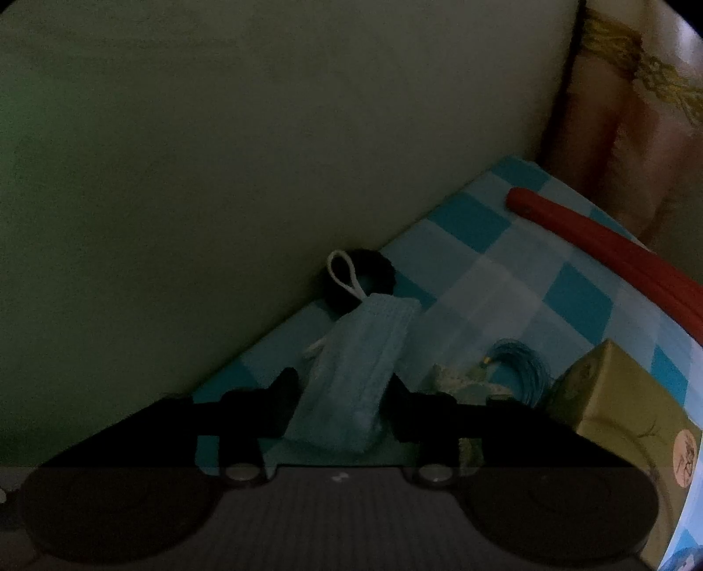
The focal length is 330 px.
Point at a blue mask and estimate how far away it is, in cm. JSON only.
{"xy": [335, 415], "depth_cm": 13.1}
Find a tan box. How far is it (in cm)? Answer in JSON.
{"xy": [606, 397], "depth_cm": 9.5}
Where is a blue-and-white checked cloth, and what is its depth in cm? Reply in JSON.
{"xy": [487, 274], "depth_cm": 20.5}
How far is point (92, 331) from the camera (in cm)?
9.8
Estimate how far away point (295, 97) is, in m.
0.102
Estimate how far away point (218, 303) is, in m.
0.144
